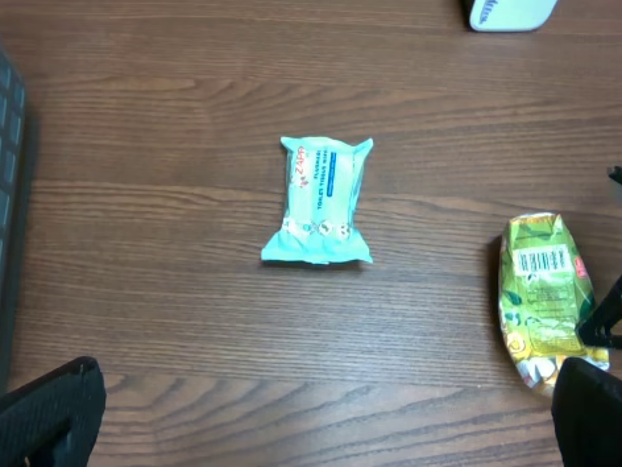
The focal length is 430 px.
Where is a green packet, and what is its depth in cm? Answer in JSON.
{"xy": [547, 300], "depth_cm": 31.3}
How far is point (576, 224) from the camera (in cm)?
38.2
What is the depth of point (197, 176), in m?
0.389
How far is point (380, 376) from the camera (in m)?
0.325
